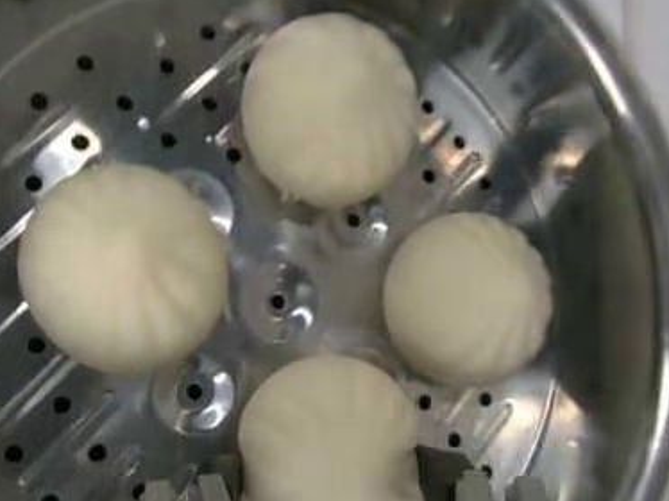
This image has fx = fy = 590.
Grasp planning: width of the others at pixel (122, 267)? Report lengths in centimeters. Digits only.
7.1
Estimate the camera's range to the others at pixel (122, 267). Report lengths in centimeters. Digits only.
19.3
